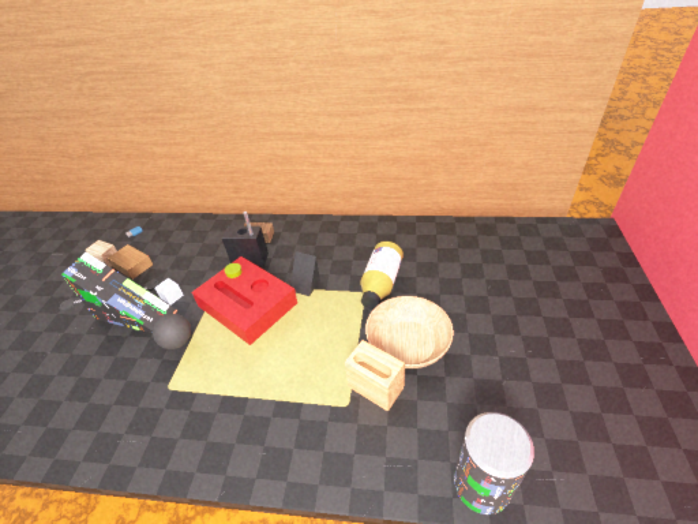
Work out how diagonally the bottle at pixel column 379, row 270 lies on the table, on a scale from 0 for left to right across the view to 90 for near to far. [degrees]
71 degrees
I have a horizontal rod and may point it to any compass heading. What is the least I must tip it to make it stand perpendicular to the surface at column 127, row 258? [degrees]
90 degrees
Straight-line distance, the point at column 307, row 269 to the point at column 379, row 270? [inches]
5in
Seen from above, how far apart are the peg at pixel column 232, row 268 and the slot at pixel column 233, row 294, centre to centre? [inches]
2in
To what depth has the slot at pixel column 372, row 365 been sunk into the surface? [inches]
1in
